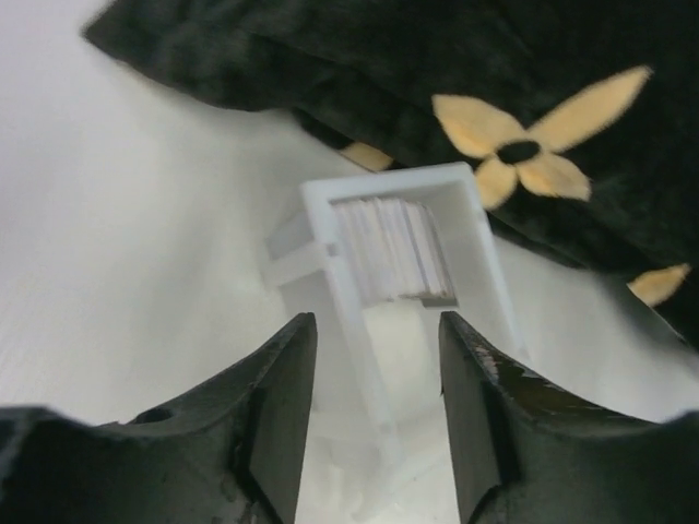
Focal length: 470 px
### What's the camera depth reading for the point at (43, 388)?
Approx. 22.2 centimetres

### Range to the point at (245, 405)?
Approx. 7.9 centimetres

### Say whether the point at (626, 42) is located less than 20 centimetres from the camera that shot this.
No

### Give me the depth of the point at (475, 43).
Approx. 25.4 centimetres

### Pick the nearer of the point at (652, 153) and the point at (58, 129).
The point at (58, 129)

